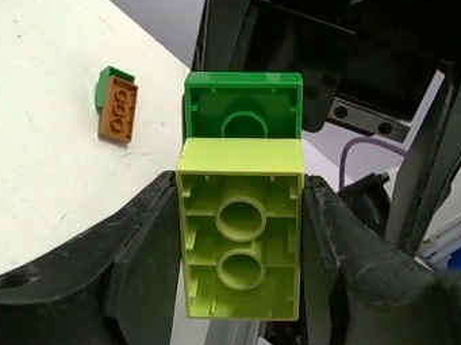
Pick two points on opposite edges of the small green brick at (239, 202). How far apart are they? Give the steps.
True size ≈ 4.9 cm
Edges: (237, 317), (241, 140)
Size in pixels = √((241 − 237)² + (317 − 140)²) = 177 px
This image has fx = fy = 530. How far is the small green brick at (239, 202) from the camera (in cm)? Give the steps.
Depth = focal length × true size ÷ size in pixels = 530 × 4.9 ÷ 177 = 14.7 cm
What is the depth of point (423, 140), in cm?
18.8
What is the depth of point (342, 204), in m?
0.11
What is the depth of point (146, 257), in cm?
9.4
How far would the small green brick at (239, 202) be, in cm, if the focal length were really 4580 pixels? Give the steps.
Depth = focal length × true size ÷ size in pixels = 4580 × 4.9 ÷ 177 = 126.8 cm
